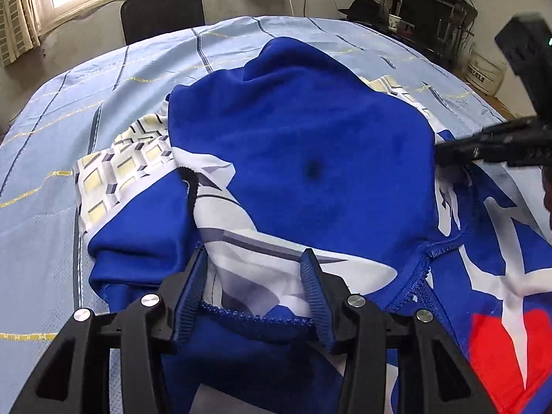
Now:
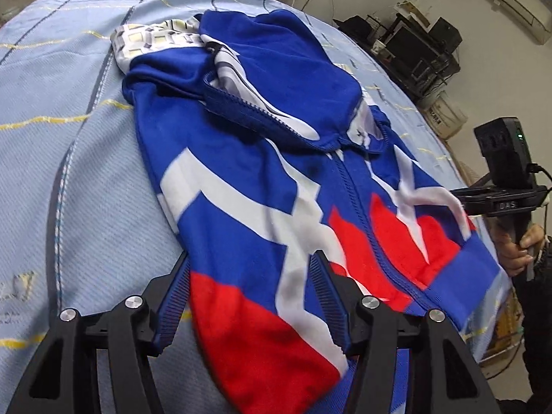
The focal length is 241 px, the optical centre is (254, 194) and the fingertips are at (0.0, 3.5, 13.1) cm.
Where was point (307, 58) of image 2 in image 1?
[341, 112]
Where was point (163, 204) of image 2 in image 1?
out of view
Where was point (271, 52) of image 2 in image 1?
[284, 131]
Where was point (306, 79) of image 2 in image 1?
[351, 154]
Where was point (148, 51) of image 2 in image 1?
[112, 205]
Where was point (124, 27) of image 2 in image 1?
[79, 165]
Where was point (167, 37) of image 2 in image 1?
[136, 156]
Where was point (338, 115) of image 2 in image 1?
[421, 212]
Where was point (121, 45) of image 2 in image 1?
[79, 203]
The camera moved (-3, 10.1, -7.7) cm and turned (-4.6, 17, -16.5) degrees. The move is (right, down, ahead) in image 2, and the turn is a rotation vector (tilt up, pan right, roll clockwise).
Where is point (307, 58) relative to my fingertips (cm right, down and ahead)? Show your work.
In image 1: (341, 112)
Lens distortion: too large to triangulate
Estimated depth ~ 24.5 cm
Right of the camera ~ 6.3 cm
Down from the camera ~ -16.0 cm
Offset = (right, down, depth) - fingertips = (6.3, -16.0, 24.5) - (0.0, 3.5, 13.1) = (6.3, -19.5, 11.4) cm
Is that point where the fingertips would close? no
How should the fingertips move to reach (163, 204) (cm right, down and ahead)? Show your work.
In image 1: out of view, so can't triangulate
Estimated depth ~ 13.3 cm
Right of the camera ~ -5.3 cm
Down from the camera ~ 0.5 cm
Offset = (right, down, depth) - fingertips = (-5.3, 0.5, 13.3) - (0.0, 3.5, 13.1) = (-5.3, -3.0, 0.2) cm
Is that point where the fingertips would close? no
